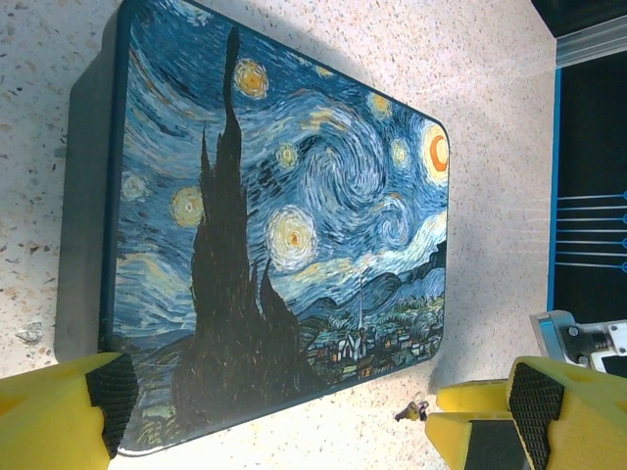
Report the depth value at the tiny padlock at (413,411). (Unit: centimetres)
32.7 centimetres
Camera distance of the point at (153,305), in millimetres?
103 millimetres
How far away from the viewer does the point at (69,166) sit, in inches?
5.7 inches
